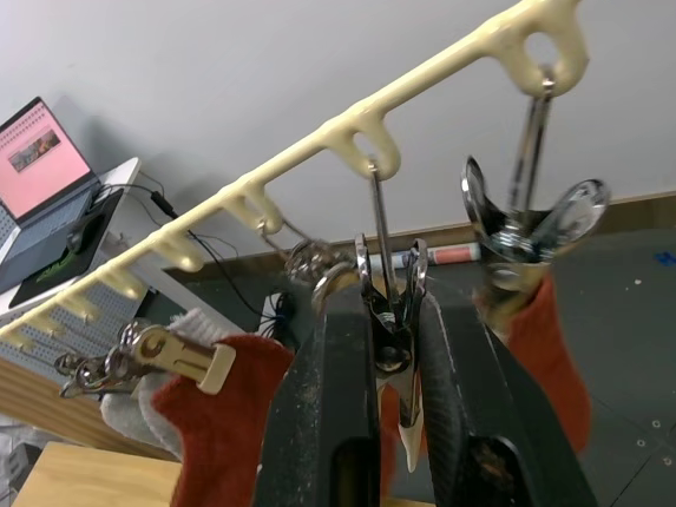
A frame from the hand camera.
Locate a metal clip and estimate the distance from the camera (m). -> (x=393, y=308), 0.097m
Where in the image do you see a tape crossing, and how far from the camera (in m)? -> I'd need a view that shows the tape crossing, and this one doesn't.
Q: distance between the spot at (x=499, y=374) and the spot at (x=552, y=426)? Answer in a sentence. -> It's about 0.010m.
